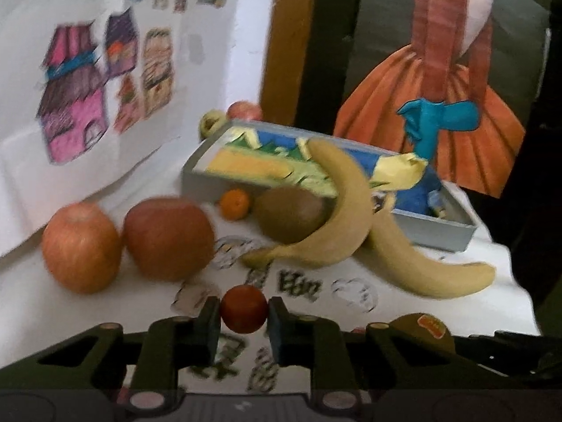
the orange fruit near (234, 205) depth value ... 32.3 cm
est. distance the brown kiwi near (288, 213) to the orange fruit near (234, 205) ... 5.8 cm
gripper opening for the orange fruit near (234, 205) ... 3.1 cm
